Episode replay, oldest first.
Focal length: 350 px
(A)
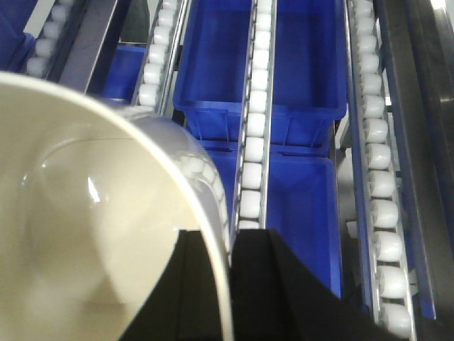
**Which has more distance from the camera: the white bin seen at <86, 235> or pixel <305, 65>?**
Of the two, pixel <305, 65> and the white bin seen at <86, 235>, the farther is pixel <305, 65>.

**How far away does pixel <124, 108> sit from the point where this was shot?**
From the lens, pixel <124, 108> is about 0.10 m away.

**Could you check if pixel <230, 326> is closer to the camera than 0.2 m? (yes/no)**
Yes

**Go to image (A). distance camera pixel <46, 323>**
Relative to the camera, pixel <46, 323> sits at a depth of 0.16 m.

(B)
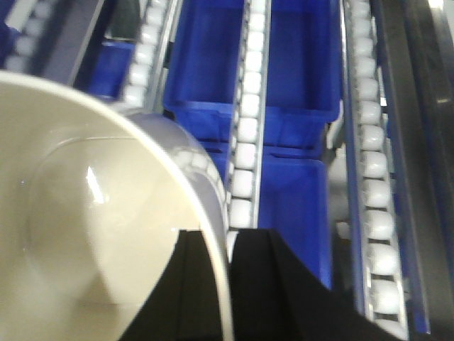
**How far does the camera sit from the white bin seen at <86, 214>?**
The z-distance from the camera to the white bin seen at <86, 214> is 0.18 m.

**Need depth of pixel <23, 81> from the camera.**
From the lens, pixel <23, 81> is about 0.10 m away.

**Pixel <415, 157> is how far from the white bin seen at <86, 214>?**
The real-world distance between the white bin seen at <86, 214> and pixel <415, 157> is approximately 0.40 m.

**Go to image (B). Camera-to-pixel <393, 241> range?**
The depth of pixel <393, 241> is 0.37 m.

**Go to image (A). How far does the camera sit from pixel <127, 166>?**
In camera coordinates, pixel <127, 166> has a depth of 0.17 m.

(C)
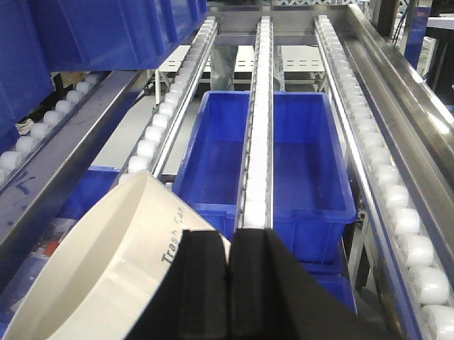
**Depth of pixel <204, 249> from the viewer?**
Pixel <204, 249> appears at a camera distance of 0.10 m.

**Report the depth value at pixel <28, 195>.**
The camera is separated from pixel <28, 195> by 0.36 m.

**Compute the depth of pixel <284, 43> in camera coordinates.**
Measured from the camera, pixel <284, 43> is 1.01 m away.

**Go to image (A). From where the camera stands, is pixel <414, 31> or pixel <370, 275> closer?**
Between pixel <370, 275> and pixel <414, 31>, the nearer to the camera turns out to be pixel <370, 275>.

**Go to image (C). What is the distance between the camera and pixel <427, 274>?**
Pixel <427, 274> sits 0.30 m from the camera.

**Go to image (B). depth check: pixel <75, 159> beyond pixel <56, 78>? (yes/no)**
No

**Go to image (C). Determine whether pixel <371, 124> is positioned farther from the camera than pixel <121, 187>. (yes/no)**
Yes

